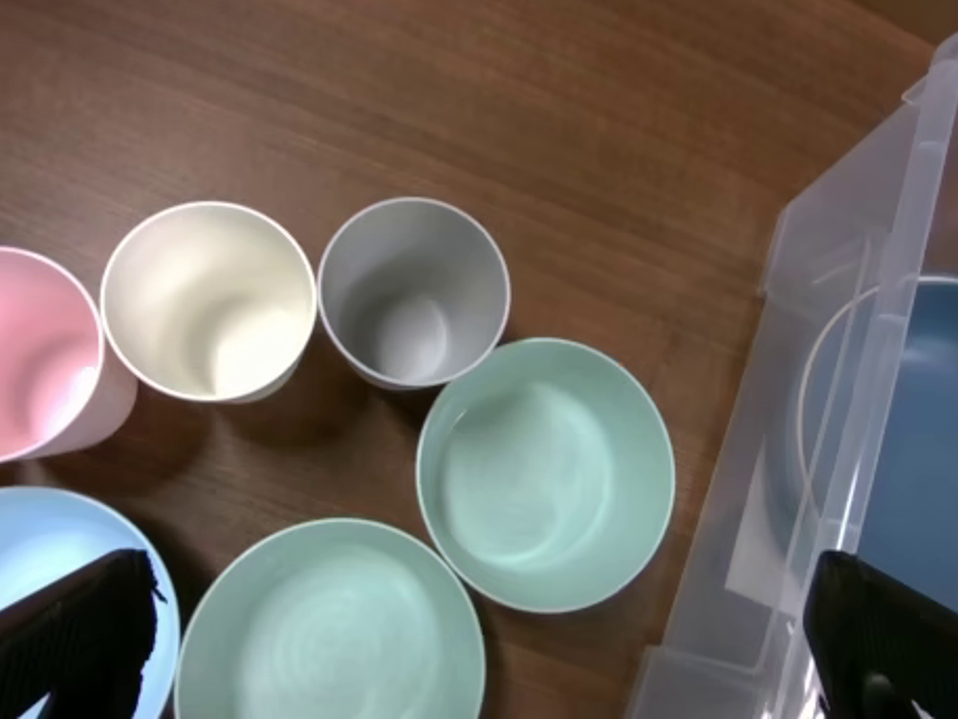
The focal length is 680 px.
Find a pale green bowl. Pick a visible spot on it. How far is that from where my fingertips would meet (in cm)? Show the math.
Where the fingertips would meet: at (477, 584), depth: about 9.5 cm
Pale green bowl: at (332, 634), depth: about 31.0 cm
Ahead = object depth - fingertip depth = 31.0 - 9.5 = 21.5 cm
Right of the fingertips: about -6.8 cm
Down from the fingertips: about 9.9 cm
Straight-line distance = sqrt(ahead^2 + right^2 + down^2) = sqrt(21.5^2 + (-6.8)^2 + 9.9^2) = 24.6 cm
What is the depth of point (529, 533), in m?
0.338
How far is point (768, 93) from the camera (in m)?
0.431
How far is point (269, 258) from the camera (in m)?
0.289
